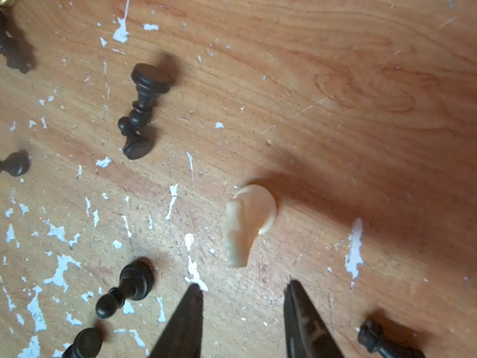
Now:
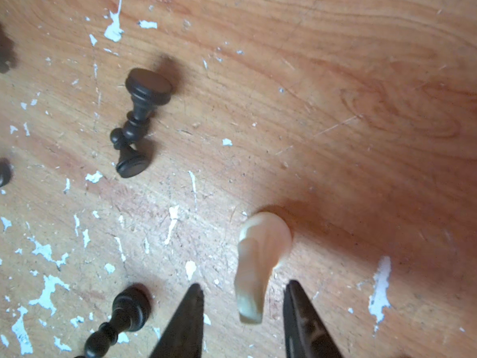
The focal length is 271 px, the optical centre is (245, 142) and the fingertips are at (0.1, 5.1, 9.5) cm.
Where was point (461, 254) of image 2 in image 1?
[422, 212]
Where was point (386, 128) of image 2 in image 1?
[353, 106]
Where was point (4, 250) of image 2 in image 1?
[22, 234]
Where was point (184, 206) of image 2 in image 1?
[183, 184]
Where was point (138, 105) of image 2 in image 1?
[142, 93]
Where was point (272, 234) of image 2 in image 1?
[258, 202]
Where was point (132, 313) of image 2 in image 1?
[137, 281]
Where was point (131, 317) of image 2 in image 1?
[136, 285]
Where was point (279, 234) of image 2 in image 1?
[264, 202]
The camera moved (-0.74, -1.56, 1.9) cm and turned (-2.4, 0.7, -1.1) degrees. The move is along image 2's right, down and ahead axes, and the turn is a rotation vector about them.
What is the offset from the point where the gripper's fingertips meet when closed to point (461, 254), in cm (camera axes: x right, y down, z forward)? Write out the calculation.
In image 1: (422, 212)
Lens distortion: small
Without the rotation = (422, 212) rotated by (2.4, -0.7, 1.1) degrees = (414, 203)
Shift in y = 203 − 254 = -51 px
Pixels from centre = 203 − 142 = 61 px
Depth = (focal length × move down − pixels from centre × move ahead) ÷ shift = (271 × (-1.56) − 61 × 1.9) ÷ (-51) = (-422.76 − 115.9) ÷ (-51) = -538.66 ÷ (-51) = 10.6 cm
Right of the camera ≈ 8.5 cm
Down from the camera ≈ 4.1 cm
From the fingertips = (right, down, depth) − fingertips = (8.5, 4.1, 10.6) − (0.1, 5.1, 9.5) = (8.4, -1.0, 1.1) cm
Would the fingertips close on that exact spot? no
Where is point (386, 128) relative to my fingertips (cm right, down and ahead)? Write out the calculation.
In image 1: (353, 106)
Lens distortion: small
Without the rotation = (353, 106) rotated by (2.4, -0.7, 1.1) degrees = (351, 97)
Shift in x = 351 − 386 = -35 px
Pixels from centre = 351 − 245 = 106 px
Depth = (focal length × move right − pixels from centre × move ahead) ÷ shift = (271 × (-0.74) − 106 × 1.9) ÷ (-35) = (-200.54 − 201.4) ÷ (-35) = -401.94 ÷ (-35) = 11.5 cm
Right of the camera = (x − centre x) × depth ÷ focal length = (386 − 245) × 11.5 ÷ 271 = 6.0 cm
Down from the camera = (y − centre y) × depth ÷ focal length = (128 − 142) × 11.5 ÷ 271 = -0.6 cm
From the fingertips = (right, down, depth) − fingertips = (6.0, -0.6, 11.5) − (0.1, 5.1, 9.5) = (5.9, -5.7, 2.0) cm
Would the fingertips close on that exact spot? no
